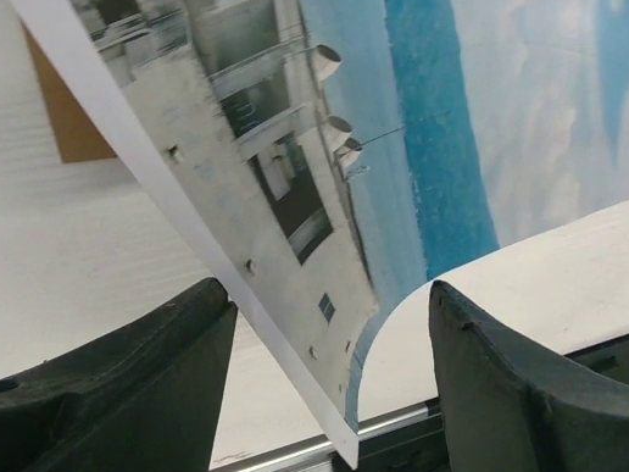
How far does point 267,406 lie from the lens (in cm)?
27.2

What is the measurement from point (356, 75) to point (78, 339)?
15.3cm

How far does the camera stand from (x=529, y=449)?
0.064 metres

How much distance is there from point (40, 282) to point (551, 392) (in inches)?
7.43

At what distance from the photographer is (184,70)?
158mm

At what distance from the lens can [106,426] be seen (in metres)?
0.076

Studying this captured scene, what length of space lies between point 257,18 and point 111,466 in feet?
0.434

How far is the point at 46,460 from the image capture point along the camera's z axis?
0.062 metres

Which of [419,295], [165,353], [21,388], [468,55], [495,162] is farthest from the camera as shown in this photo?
[419,295]

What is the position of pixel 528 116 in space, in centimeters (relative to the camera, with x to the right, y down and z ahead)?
(9.1, -5.1, 21.9)

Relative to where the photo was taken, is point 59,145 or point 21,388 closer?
point 21,388

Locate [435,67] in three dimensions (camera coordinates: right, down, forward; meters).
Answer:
(0.046, -0.063, 0.195)

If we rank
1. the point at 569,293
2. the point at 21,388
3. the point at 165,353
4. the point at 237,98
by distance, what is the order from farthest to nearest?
1. the point at 569,293
2. the point at 237,98
3. the point at 165,353
4. the point at 21,388

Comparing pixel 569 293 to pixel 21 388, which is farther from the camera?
pixel 569 293

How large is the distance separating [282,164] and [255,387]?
0.415 feet

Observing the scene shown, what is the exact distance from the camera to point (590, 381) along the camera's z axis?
0.249ft

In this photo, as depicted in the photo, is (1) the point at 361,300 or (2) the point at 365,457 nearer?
(1) the point at 361,300

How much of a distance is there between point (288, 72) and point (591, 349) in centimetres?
27.3

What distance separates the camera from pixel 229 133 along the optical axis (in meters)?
0.173

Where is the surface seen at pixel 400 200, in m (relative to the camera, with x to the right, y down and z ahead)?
(0.037, -0.015, 0.222)

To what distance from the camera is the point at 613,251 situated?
0.284 metres

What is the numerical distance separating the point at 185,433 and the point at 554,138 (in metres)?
0.199

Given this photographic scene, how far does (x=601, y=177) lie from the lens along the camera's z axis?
0.252m
